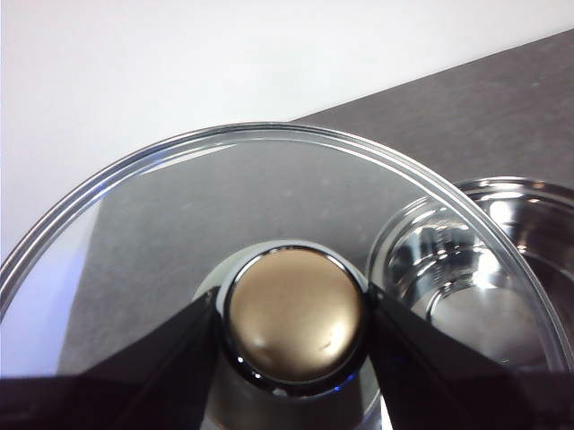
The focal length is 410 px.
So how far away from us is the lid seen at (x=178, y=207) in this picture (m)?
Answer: 0.711
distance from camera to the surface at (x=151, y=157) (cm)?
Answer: 17.4
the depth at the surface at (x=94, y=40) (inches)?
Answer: 25.0
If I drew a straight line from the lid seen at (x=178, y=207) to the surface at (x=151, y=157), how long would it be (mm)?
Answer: 554
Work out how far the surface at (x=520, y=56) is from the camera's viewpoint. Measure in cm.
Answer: 78.2
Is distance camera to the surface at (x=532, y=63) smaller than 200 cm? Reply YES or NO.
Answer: YES
